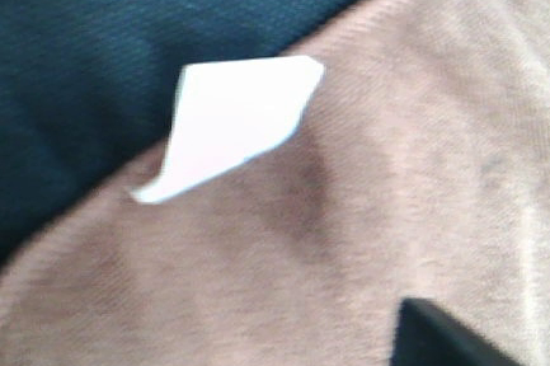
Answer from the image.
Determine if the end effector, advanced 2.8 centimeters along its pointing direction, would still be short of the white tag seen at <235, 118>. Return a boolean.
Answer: false
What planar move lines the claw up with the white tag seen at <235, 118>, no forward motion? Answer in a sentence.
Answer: The end effector points straight at the white tag seen at <235, 118> after shifting 0.7 centimeters right and 4.1 centimeters up.
